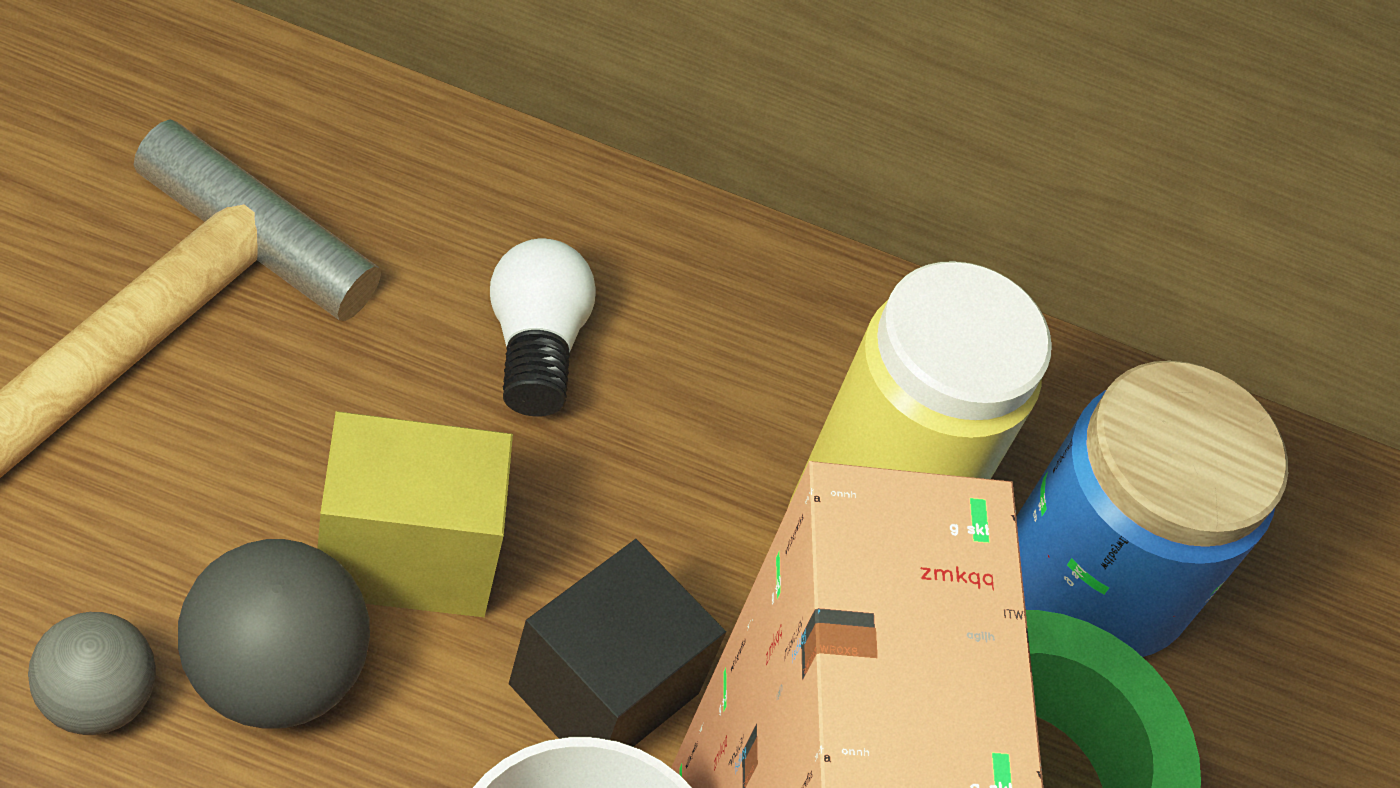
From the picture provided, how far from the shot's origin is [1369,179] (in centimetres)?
208.2

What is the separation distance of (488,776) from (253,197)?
30.9 cm

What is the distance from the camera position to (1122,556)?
30.63 inches

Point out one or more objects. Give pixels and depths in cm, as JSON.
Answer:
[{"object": "block", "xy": [616, 651], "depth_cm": 74.1}, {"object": "ball", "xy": [273, 633], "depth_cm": 70.9}]

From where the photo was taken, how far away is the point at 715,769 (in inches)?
27.25

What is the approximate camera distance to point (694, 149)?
6.342 feet

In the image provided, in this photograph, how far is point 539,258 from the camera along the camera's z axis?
2.767 feet

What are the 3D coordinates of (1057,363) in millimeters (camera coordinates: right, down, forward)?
(157, -13, 920)

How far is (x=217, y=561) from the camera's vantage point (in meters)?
0.731

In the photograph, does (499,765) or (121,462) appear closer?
(499,765)

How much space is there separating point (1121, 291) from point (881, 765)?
4.730ft

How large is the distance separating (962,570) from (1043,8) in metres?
1.624

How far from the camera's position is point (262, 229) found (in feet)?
2.783

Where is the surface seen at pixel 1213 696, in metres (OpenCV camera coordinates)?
(0.206, 0.121, 0.842)

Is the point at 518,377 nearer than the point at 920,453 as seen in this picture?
No

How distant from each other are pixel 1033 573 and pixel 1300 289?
4.093 ft

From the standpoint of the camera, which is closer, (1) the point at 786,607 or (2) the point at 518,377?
(1) the point at 786,607

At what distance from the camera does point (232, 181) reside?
855 mm
